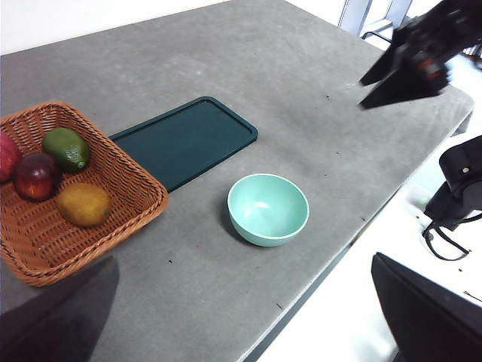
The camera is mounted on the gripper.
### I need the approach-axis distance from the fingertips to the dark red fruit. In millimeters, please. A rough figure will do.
328 mm

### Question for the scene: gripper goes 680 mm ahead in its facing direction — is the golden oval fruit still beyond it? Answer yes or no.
no

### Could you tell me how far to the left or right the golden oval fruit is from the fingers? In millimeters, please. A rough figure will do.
left by 212 mm

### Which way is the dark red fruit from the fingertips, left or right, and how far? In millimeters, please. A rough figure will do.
left by 281 mm

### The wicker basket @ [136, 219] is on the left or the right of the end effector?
left

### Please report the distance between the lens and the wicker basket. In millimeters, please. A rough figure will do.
434 mm

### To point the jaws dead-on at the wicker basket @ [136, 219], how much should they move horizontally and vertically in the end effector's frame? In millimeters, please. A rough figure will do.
left by 140 mm and down by 126 mm

